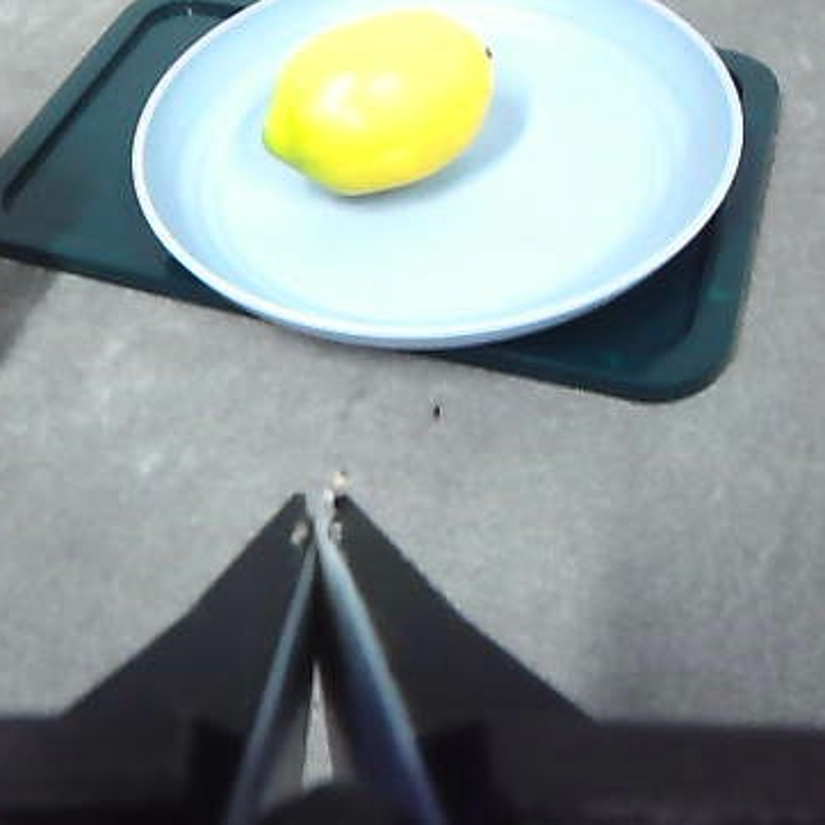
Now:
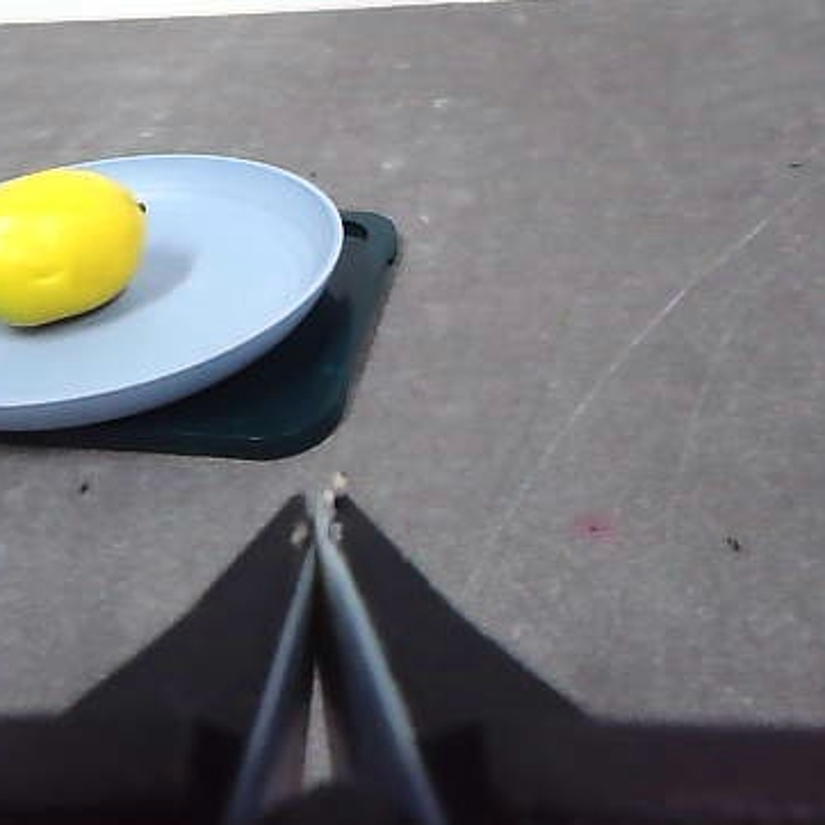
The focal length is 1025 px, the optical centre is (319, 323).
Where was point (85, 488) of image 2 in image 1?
[439, 413]
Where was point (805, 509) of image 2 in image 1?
out of view
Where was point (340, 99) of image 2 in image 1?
out of view
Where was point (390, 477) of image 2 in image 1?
[799, 449]
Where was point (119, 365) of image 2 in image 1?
[464, 258]
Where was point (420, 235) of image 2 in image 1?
[800, 88]
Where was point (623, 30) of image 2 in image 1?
out of view
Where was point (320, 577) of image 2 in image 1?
on the gripper
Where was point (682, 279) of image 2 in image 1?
out of view
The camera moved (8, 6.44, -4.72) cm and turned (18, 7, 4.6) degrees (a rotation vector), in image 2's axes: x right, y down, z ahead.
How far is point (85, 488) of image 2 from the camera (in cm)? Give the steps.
Match in image 1: (439, 413)
Lens distortion: small
Corrected for the turn = (439, 413) rotated by (-18, -7, -4.6) degrees = (338, 751)
Disparity in y = 751 − 488 = 263 px
Pixels from centre = 751 − 323 = 428 px
Depth = (focal length × move down − pixels from centre × move ahead) / disparity = (1025 × 6.44 − 428 × (-4.72)) / 263 = (6601 − (-2020.16)) / 263 = 8621.16 / 263 = 32.8 cm
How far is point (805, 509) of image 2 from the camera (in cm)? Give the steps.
Match in image 1: out of view, so can't triangulate
Depth ≈ 28.9 cm
